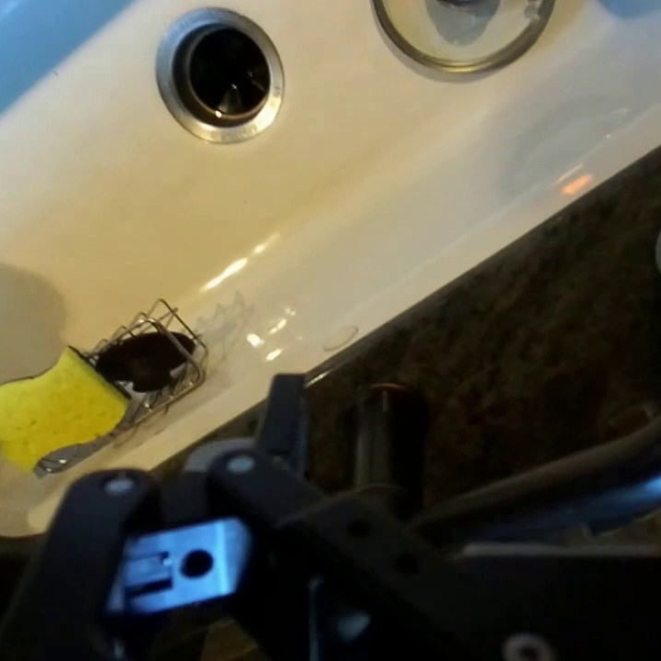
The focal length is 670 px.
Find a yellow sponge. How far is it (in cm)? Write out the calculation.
Location: (49, 411)
Opposite edges: (29, 378), (67, 445)
Size in pixels = sqrt((67 - 29)**2 + (445 - 378)**2) = 77 px
Actual size ~ 6.5 cm
Distance = focal length * actual size / size in pixels = 670 * 6.5 / 77 = 56.6 cm
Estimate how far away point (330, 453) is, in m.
0.50
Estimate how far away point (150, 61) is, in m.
0.60
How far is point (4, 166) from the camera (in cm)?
63.6
